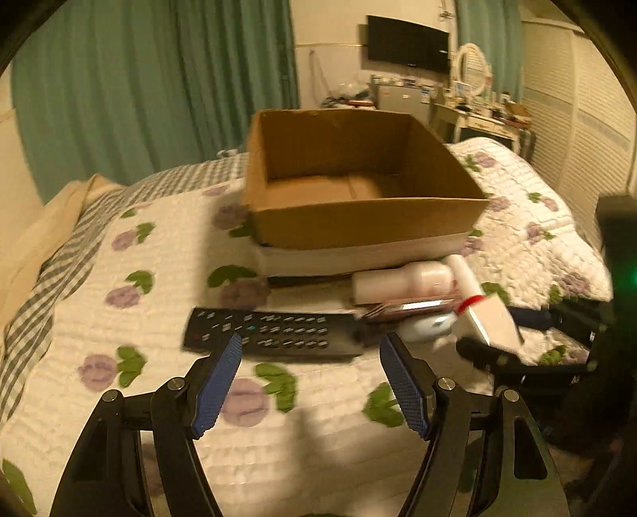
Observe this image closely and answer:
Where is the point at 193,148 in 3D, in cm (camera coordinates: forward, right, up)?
(172.6, -98.3, 104.7)

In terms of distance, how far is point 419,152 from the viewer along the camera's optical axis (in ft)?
0.931

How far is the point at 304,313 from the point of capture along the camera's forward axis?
20.8cm

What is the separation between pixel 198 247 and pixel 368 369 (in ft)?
0.750

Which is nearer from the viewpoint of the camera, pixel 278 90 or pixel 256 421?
pixel 256 421

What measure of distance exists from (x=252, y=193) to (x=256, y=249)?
4.7 centimetres

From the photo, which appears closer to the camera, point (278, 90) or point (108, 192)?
point (108, 192)

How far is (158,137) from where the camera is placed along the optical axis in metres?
1.192

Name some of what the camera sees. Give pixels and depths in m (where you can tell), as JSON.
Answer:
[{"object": "open cardboard box", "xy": [358, 214], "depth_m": 0.168}, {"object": "dressing table", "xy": [477, 115], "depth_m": 1.226}, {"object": "white plug adapter", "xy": [487, 322], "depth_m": 0.141}, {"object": "checked cover", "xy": [52, 278]}, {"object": "black remote", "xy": [275, 332], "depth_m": 0.194}, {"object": "white bottle", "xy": [402, 280], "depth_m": 0.216}]

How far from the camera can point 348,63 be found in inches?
54.62

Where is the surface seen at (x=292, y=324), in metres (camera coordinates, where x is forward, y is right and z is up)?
(0.201, -0.015, -0.044)

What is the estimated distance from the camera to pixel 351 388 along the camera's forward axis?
0.176m

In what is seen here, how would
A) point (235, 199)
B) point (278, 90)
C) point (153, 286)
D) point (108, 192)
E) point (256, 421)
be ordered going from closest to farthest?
point (256, 421) < point (153, 286) < point (235, 199) < point (108, 192) < point (278, 90)

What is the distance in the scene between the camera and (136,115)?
3.033ft

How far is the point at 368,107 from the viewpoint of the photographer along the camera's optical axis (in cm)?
133.9

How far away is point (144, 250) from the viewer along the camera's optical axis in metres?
0.263

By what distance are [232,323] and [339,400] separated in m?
0.107

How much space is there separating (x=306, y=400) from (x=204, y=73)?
90.15 inches
